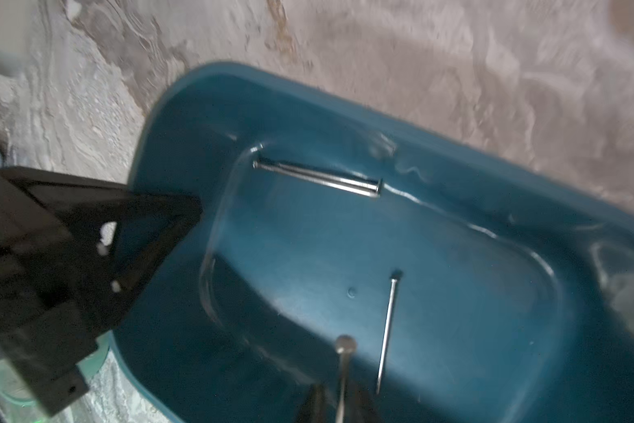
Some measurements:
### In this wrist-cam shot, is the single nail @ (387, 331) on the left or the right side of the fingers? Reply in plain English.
Right, as far as I can tell.

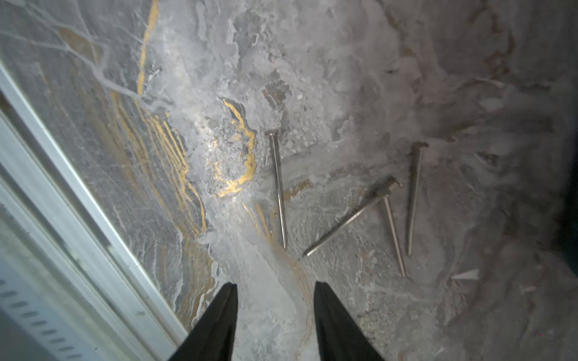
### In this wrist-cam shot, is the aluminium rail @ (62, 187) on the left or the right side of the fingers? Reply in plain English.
Left, as far as I can tell.

